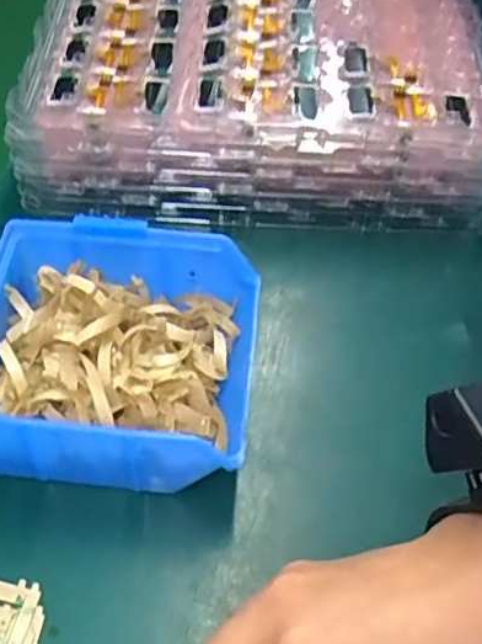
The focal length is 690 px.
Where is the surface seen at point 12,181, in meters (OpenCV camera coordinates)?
(-0.144, -0.086, 0.440)

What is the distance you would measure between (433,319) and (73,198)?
0.234 metres

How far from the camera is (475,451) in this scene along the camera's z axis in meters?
0.238

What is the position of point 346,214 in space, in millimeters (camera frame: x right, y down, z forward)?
(66, -65, 459)

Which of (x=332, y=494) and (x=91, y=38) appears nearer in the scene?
(x=332, y=494)

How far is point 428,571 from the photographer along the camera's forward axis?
0.773ft

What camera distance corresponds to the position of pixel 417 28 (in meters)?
0.524

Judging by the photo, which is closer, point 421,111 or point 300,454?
point 300,454

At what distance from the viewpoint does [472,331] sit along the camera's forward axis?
0.409m

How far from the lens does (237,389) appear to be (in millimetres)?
329

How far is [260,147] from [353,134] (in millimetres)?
55

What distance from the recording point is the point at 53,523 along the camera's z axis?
0.317m

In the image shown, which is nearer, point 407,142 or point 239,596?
point 239,596

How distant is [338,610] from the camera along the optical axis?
22.1cm

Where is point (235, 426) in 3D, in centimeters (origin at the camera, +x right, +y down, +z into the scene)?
(-0.3, 4.9, 31.2)

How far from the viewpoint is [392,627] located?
21.7 cm

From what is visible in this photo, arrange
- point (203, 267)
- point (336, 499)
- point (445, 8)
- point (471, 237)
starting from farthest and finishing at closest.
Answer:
point (445, 8) → point (471, 237) → point (203, 267) → point (336, 499)

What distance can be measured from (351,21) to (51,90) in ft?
0.725

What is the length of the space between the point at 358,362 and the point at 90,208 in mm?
198

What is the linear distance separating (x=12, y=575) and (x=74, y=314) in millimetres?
128

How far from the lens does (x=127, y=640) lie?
27.9 cm

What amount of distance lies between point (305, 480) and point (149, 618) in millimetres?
103

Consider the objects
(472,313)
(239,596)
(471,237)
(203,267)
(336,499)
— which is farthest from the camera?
(471,237)
